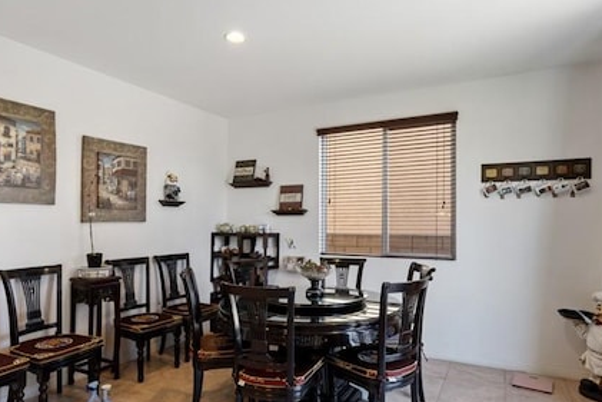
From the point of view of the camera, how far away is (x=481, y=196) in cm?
380

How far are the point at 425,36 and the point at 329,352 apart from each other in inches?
94.3

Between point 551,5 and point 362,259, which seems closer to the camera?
point 551,5

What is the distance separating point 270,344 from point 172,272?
2.24 meters

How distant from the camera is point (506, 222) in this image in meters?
3.68

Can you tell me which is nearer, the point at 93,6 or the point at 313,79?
the point at 93,6

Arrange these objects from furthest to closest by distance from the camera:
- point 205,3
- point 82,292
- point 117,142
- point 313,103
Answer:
point 313,103 → point 117,142 → point 82,292 → point 205,3

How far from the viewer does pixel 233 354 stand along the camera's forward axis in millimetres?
2524

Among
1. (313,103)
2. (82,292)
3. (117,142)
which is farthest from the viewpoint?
(313,103)

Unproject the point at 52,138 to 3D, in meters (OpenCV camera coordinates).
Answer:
(-2.08, -0.51, 3.31)

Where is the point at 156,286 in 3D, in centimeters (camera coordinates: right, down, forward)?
(-157, 94, 416)

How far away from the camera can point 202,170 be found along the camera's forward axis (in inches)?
193

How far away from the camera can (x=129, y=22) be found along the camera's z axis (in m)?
2.80

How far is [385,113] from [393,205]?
0.99 metres

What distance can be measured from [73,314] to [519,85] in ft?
14.8

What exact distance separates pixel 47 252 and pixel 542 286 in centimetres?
434

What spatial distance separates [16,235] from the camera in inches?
120

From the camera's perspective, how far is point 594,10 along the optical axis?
8.69 ft

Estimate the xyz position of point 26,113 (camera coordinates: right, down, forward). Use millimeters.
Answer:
(-2167, -672, 3137)

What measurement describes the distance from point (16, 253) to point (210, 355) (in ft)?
5.87

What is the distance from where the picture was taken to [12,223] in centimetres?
302

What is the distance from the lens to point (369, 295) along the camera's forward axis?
3.15 metres

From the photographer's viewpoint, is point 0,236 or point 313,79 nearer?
point 0,236
